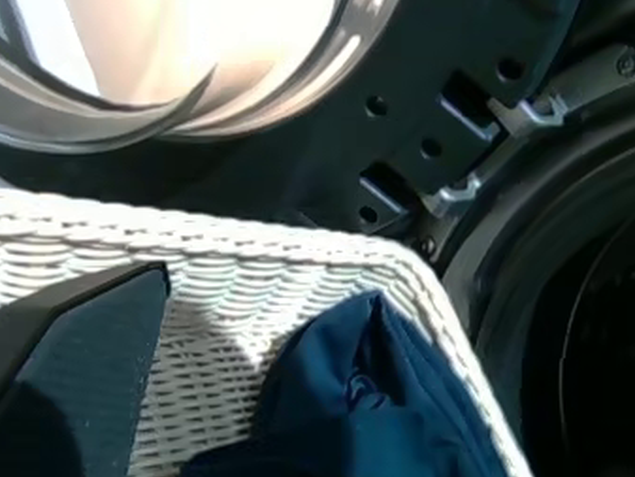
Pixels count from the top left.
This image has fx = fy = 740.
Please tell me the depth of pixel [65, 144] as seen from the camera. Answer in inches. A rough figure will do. 11 in
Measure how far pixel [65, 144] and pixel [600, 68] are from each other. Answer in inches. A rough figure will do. 8 in
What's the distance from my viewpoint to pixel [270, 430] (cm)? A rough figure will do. 29 cm
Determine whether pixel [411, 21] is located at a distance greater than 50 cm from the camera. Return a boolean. false
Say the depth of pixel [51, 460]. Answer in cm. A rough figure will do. 8 cm
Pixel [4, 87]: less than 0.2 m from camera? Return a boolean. false
